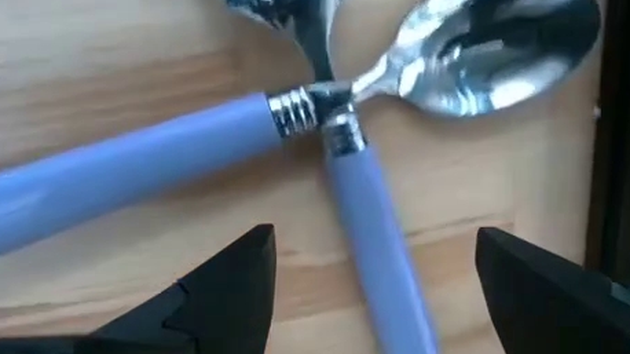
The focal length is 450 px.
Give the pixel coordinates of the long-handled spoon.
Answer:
(103,174)

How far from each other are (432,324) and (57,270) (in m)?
0.11

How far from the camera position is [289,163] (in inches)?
4.82

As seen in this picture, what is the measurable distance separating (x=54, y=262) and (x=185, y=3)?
76 mm

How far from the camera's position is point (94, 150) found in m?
0.10

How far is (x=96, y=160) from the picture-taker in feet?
0.34

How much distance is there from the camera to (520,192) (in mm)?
136

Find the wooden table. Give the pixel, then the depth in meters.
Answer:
(8, 14), 0.102 meters

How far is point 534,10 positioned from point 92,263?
134 millimetres

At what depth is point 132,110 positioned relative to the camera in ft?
0.37

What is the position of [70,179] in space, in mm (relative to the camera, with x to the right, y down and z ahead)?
(-54, 1, 103)

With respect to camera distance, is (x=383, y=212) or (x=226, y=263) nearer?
(x=226, y=263)

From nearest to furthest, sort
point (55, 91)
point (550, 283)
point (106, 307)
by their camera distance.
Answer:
1. point (550, 283)
2. point (55, 91)
3. point (106, 307)

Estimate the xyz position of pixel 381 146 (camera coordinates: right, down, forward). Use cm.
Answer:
(1.9, -0.9, 12.4)

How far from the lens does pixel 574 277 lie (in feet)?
0.24

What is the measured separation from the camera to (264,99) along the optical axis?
0.349 ft

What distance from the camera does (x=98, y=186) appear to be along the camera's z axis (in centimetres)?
10.4

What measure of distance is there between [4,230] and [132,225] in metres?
0.03

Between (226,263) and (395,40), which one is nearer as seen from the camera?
(226,263)
